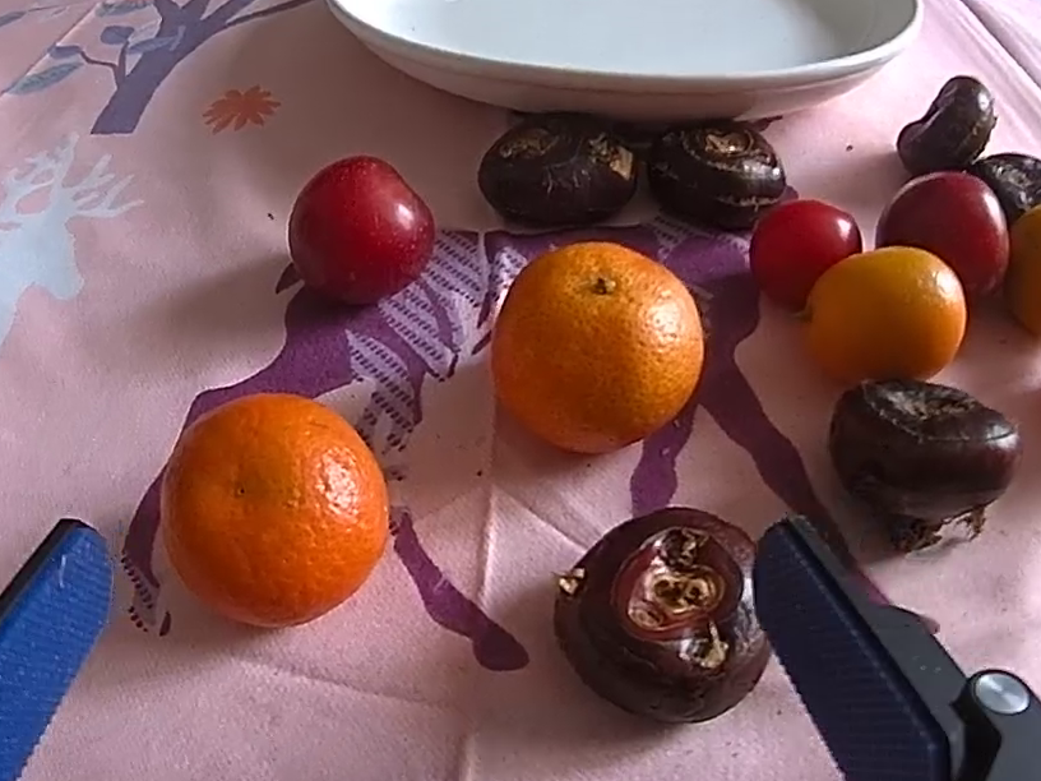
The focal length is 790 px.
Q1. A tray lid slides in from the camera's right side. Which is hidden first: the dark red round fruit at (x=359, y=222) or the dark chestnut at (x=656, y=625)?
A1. the dark chestnut

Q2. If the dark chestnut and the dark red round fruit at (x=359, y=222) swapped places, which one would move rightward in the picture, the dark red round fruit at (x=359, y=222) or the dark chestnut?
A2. the dark red round fruit

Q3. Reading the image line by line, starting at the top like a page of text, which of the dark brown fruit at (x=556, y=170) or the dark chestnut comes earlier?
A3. the dark brown fruit

